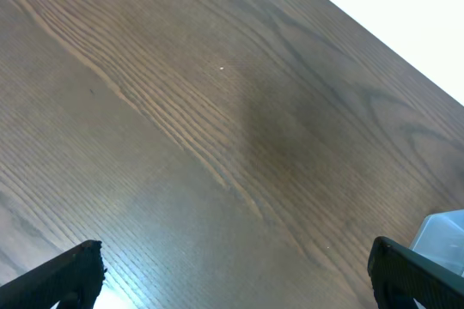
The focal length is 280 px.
What's the fingertip-to-target distance if the target is the container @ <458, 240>, in cm? Answer: About 45.0 cm from the container.
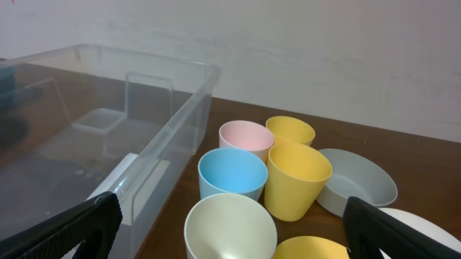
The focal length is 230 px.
What's the fingertip-to-target distance if the target is the yellow cup @ <298, 165>, in cm? Answer: About 24.7 cm from the yellow cup @ <298, 165>.
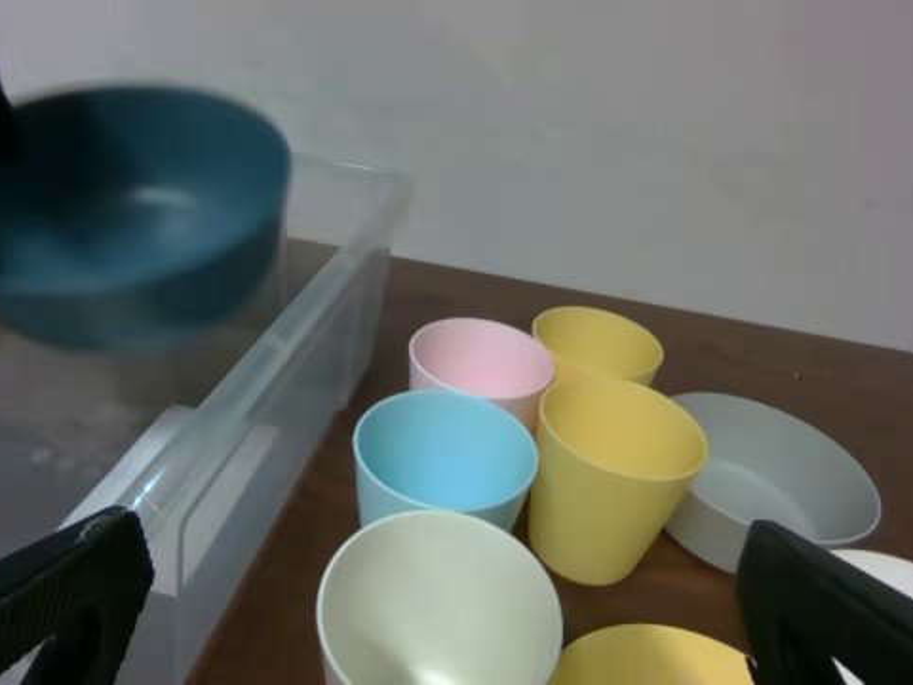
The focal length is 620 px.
What's the fingertip-to-target distance if the target is the container @ <2, 434>, in cm? Answer: About 34.2 cm from the container @ <2, 434>.
